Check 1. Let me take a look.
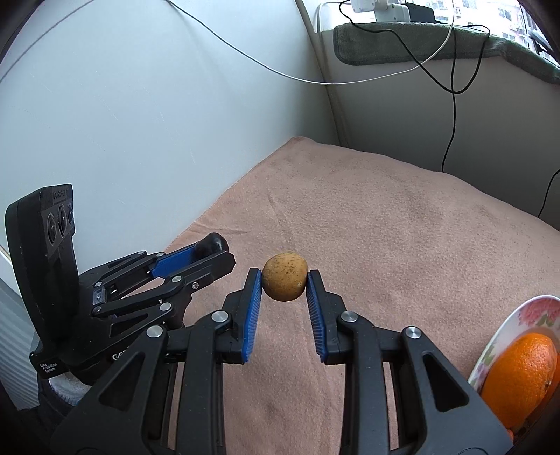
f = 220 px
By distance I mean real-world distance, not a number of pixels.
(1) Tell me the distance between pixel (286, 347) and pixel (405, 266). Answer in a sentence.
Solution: Going straight from pixel (286, 347) to pixel (405, 266) covers 128 millimeters.
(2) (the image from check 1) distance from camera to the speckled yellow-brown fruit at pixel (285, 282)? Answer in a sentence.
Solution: The estimated depth of the speckled yellow-brown fruit at pixel (285, 282) from the camera is 110 millimeters.
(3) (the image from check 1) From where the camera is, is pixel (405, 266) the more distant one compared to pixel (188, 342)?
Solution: Yes
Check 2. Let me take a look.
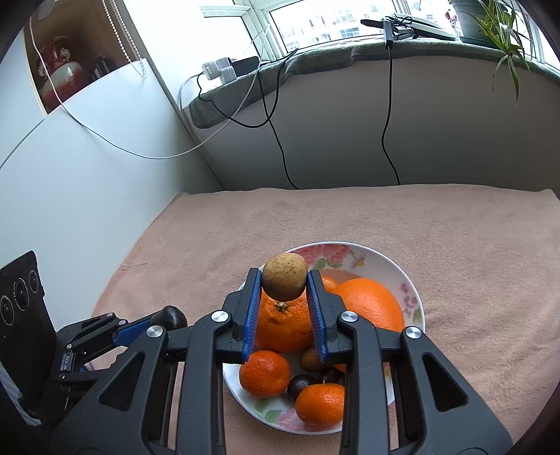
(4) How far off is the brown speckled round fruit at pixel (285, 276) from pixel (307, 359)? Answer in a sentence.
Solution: Going straight from pixel (307, 359) to the brown speckled round fruit at pixel (285, 276) covers 89 millimeters.
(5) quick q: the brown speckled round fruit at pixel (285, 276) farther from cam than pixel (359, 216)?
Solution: No
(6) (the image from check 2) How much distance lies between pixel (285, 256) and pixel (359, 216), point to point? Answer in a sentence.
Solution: Pixel (285, 256) and pixel (359, 216) are 174 millimeters apart.
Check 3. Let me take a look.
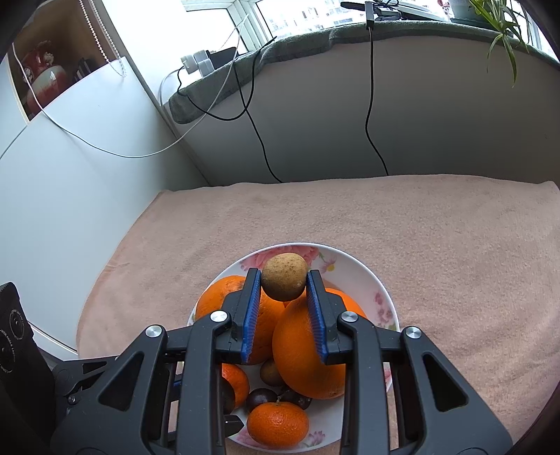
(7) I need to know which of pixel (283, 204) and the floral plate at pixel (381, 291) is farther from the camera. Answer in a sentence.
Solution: Between pixel (283, 204) and the floral plate at pixel (381, 291), the more distant from the lens is pixel (283, 204).
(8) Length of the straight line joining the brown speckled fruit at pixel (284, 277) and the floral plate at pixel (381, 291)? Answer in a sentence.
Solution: In the real scene, the brown speckled fruit at pixel (284, 277) and the floral plate at pixel (381, 291) are separated by 76 millimeters, point to point.
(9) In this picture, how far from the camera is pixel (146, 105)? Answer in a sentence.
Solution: Pixel (146, 105) appears at a camera distance of 430 millimeters.
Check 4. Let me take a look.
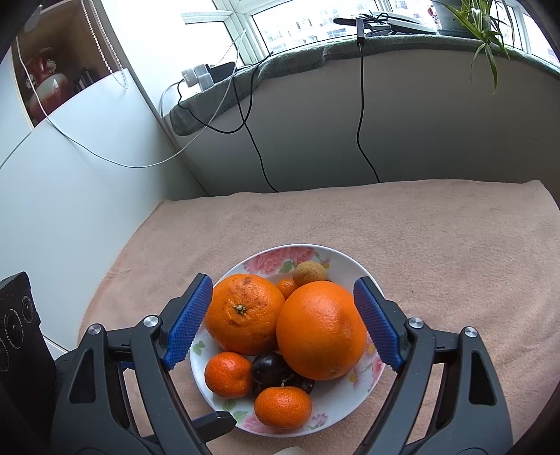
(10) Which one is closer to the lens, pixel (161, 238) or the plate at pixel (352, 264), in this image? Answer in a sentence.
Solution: In the depth comparison of pixel (161, 238) and the plate at pixel (352, 264), the closer one is the plate at pixel (352, 264).
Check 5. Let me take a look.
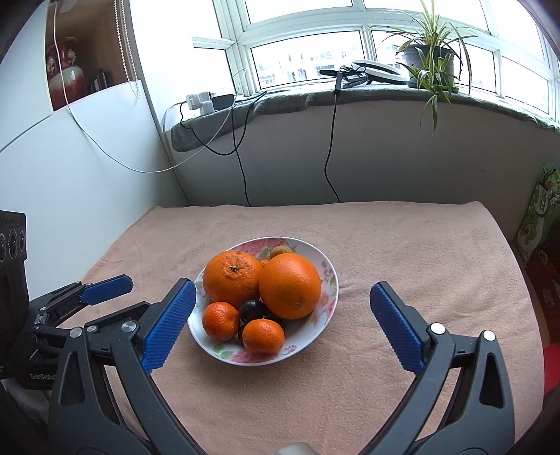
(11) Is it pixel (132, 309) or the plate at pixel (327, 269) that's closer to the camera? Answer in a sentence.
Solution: Comparing pixel (132, 309) and the plate at pixel (327, 269), the smaller distance from the camera belongs to pixel (132, 309).
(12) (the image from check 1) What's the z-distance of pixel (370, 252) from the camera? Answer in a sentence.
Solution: In camera coordinates, pixel (370, 252) has a depth of 194 millimeters.
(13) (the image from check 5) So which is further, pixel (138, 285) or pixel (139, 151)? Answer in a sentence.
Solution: Of pixel (138, 285) and pixel (139, 151), the one with the larger depth is pixel (139, 151).
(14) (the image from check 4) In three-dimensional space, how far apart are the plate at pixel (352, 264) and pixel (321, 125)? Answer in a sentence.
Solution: A straight line from the plate at pixel (352, 264) to pixel (321, 125) would be 288 millimeters long.
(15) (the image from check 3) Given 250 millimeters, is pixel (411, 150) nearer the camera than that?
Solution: No
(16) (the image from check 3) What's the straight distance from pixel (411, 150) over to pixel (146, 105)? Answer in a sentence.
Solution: Going straight from pixel (411, 150) to pixel (146, 105) covers 627 millimeters.
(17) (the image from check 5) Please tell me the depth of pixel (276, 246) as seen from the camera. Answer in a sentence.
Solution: Pixel (276, 246) has a depth from the camera of 279 millimeters.
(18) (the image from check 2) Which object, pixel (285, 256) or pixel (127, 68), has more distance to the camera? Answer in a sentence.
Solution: Depth comparison of pixel (285, 256) and pixel (127, 68): the farther is pixel (127, 68).
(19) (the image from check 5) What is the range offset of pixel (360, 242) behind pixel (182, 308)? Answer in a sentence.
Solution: How much farther pixel (360, 242) is than pixel (182, 308) from the camera: 206 millimeters.
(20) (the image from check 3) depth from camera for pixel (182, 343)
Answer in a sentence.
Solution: Pixel (182, 343) appears at a camera distance of 64 millimeters.
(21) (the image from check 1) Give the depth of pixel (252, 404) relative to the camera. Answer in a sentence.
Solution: The z-distance from the camera to pixel (252, 404) is 129 millimeters.
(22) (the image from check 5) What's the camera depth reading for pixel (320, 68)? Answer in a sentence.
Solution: Pixel (320, 68) is at a depth of 988 millimeters.
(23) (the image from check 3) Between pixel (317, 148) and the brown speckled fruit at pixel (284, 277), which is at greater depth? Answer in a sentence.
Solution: Of the two, pixel (317, 148) and the brown speckled fruit at pixel (284, 277), the farther is pixel (317, 148).
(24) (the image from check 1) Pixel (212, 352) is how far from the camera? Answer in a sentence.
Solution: From the lens, pixel (212, 352) is about 58 millimeters away.
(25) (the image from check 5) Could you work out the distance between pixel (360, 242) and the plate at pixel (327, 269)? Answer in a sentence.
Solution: From pixel (360, 242) to the plate at pixel (327, 269) it is 89 millimeters.
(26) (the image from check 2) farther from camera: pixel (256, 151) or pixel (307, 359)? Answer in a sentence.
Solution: For pixel (256, 151) versus pixel (307, 359), the deeper object is pixel (256, 151).
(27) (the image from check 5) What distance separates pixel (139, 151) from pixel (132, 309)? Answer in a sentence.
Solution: The Euclidean distance from pixel (139, 151) to pixel (132, 309) measures 575 millimeters.
